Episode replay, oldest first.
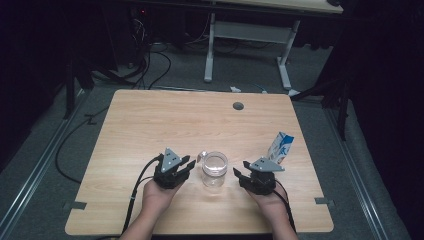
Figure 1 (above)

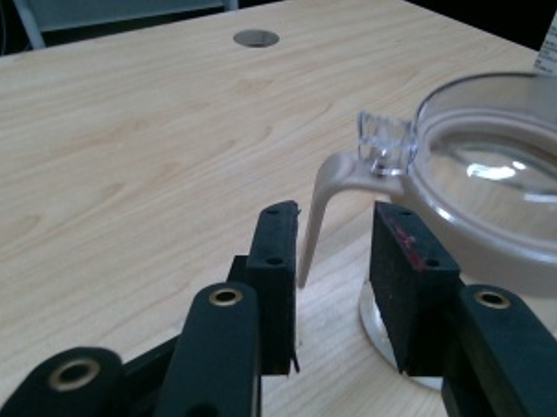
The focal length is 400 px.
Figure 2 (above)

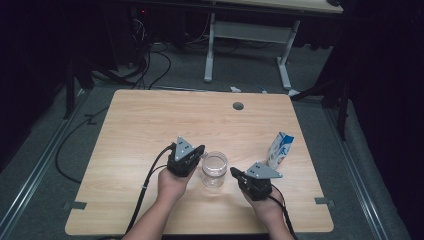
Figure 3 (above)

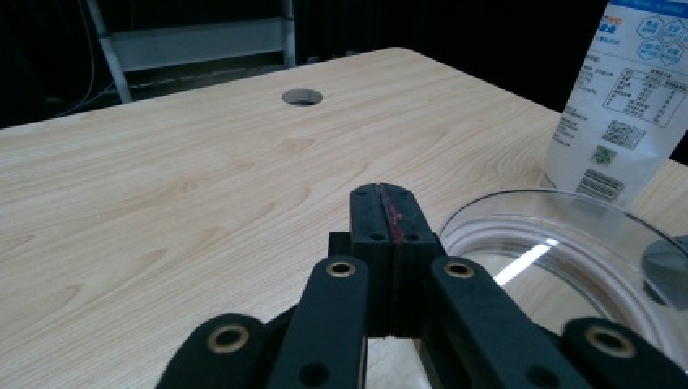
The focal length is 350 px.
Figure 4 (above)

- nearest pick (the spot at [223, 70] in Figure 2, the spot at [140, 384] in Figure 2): the spot at [140, 384] in Figure 2
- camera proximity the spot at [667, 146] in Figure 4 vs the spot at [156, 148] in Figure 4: the spot at [667, 146] in Figure 4
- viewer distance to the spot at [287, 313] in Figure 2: 7.9 centimetres
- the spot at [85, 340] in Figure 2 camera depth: 18.4 centimetres
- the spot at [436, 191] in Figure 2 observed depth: 12.0 centimetres
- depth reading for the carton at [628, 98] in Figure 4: 23.6 centimetres
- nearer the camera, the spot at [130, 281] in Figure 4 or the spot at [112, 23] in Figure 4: the spot at [130, 281] in Figure 4
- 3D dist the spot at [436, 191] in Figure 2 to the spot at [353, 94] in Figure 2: 25.2 centimetres
